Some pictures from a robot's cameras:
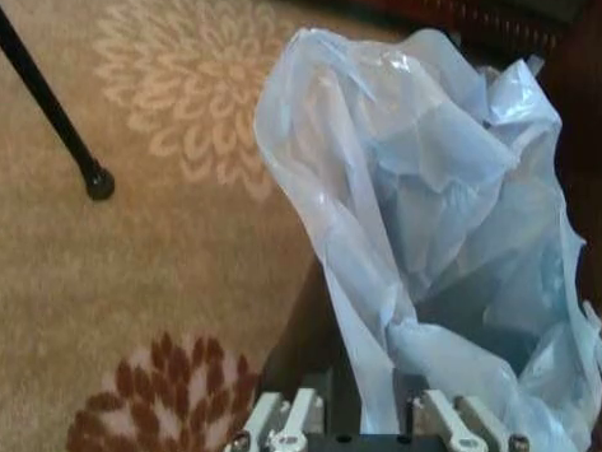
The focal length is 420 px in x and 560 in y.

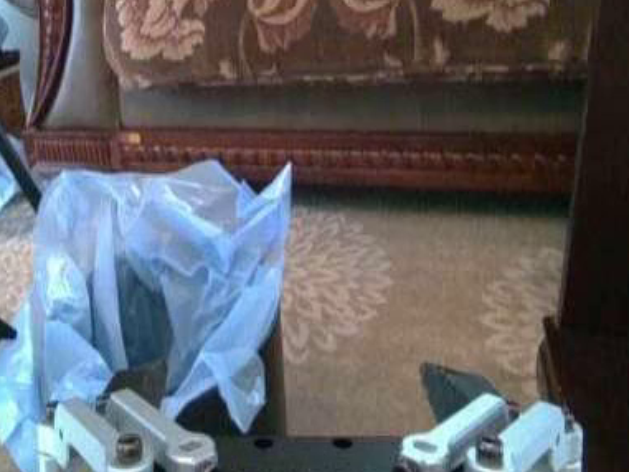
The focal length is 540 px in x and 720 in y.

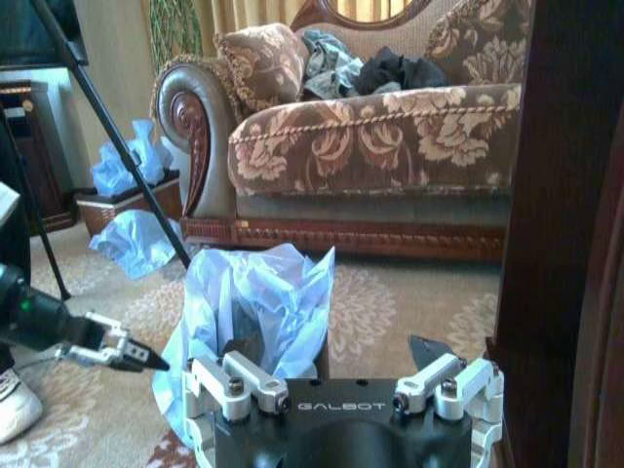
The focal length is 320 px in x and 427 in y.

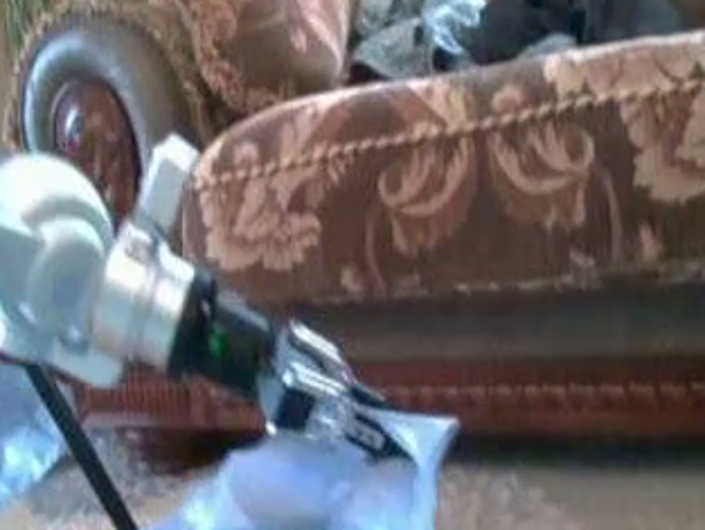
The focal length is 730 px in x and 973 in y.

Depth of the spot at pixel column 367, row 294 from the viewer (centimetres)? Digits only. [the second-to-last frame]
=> 107.2
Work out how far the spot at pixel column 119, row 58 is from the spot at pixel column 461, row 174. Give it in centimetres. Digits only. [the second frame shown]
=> 70.8
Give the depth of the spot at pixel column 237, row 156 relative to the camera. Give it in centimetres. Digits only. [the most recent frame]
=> 109.9
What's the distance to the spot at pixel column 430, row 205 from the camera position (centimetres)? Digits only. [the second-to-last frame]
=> 101.5
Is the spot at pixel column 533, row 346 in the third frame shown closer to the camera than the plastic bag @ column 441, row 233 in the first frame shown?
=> No
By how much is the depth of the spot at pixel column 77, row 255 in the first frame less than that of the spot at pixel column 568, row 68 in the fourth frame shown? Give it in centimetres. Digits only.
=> 45.7
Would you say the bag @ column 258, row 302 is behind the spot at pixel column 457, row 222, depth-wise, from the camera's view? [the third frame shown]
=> No
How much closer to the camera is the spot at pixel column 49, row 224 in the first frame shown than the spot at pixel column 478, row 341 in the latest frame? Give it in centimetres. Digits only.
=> 56.0
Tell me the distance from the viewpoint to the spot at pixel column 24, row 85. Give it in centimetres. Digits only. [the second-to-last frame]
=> 198.9
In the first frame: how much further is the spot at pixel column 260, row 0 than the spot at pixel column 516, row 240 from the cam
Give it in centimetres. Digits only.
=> 55.5
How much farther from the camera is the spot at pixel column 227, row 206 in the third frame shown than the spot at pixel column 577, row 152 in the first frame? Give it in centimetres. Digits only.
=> 42.8
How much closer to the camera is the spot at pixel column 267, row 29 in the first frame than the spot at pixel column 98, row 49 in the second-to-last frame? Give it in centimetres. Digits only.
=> 159.2
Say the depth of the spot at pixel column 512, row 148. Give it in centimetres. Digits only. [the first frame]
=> 35.1
